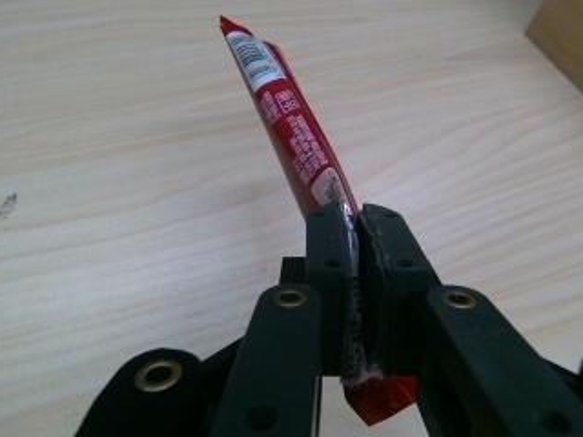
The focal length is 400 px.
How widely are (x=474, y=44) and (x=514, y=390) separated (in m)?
0.296

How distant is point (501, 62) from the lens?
0.894ft

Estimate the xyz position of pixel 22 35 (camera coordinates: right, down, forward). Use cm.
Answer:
(-16.6, -11.3, 25.5)

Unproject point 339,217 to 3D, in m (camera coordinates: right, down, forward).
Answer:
(0.012, 0.000, 0.095)

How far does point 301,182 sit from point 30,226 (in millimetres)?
139

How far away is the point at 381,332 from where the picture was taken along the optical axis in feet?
0.257

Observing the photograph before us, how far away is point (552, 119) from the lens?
24.4 cm

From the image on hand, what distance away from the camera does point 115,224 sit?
18.7 centimetres

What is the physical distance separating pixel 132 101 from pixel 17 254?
3.99 inches

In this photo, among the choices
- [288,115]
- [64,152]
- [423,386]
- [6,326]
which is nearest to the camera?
[423,386]

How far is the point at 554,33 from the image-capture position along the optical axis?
27.0cm

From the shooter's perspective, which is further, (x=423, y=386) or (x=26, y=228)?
(x=26, y=228)

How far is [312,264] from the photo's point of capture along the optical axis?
0.259ft

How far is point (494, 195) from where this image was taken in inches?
8.17

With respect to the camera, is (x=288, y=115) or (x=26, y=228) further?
(x=26, y=228)

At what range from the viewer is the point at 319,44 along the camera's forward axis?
0.884 feet

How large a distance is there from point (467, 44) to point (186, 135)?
21.3 centimetres

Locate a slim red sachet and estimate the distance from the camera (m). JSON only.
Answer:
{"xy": [296, 137], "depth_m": 0.119}
